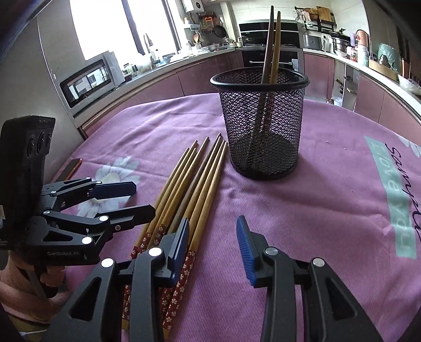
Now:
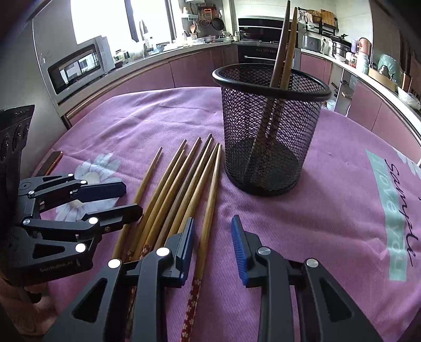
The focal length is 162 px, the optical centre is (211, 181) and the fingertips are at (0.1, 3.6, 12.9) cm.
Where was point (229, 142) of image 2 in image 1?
[231, 137]
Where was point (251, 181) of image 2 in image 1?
[252, 167]
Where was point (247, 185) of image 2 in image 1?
[249, 171]
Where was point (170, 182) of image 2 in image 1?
[183, 176]
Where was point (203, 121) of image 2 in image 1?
[211, 123]
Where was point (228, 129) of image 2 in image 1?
[229, 126]
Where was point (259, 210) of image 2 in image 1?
[260, 191]
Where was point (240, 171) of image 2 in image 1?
[242, 160]
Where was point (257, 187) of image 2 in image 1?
[257, 172]
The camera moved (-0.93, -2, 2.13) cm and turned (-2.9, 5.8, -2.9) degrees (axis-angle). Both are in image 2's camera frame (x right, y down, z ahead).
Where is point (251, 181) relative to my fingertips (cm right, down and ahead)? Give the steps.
Match in image 1: (252, 167)
Lens distortion: small
Without the rotation = (252, 167) rotated by (2.9, -5.8, 2.9) degrees = (236, 161)
Parallax in y = 161 - 181 = -20 px
Pixels from centre = 161 - 181 = -20 px
Depth = (focal length × move down - pixels from centre × move ahead) / parallax = (162 × (-2) - (-20) × 2.13) / (-20) = (-324 - (-42.6)) / (-20) = -281.4 / (-20) = 14.1 cm
Right of the camera = (x - centre x) × depth / focal length = (251 - 211) × 14.1 / 162 = 3.5 cm
Down from the camera = (y - centre y) × depth / focal length = (181 - 181) × 14.1 / 162 = 0.0 cm
Offset = (right, down, depth) - fingertips = (3.5, 0.0, 14.1) - (0.1, 3.6, 12.9) = (3.4, -3.6, 1.2) cm
Between the fingers? no
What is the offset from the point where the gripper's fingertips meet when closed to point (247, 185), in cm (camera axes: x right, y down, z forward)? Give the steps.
Match in image 1: (249, 171)
Lens distortion: small
Without the rotation = (249, 171) rotated by (2.9, -5.8, 2.9) degrees = (233, 164)
Parallax in y = 164 - 185 = -21 px
Pixels from centre = 164 - 181 = -17 px
Depth = (focal length × move down - pixels from centre × move ahead) / parallax = (162 × (-2) - (-17) × 2.13) / (-21) = (-324 - (-36.21)) / (-21) = -287.79 / (-21) = 13.7 cm
Right of the camera = (x - centre x) × depth / focal length = (247 - 211) × 13.7 / 162 = 3.0 cm
Down from the camera = (y - centre y) × depth / focal length = (185 - 181) × 13.7 / 162 = 0.3 cm
Offset = (right, down, depth) - fingertips = (3.0, 0.3, 13.7) - (0.1, 3.6, 12.9) = (2.9, -3.3, 0.8) cm
Between the fingers? no
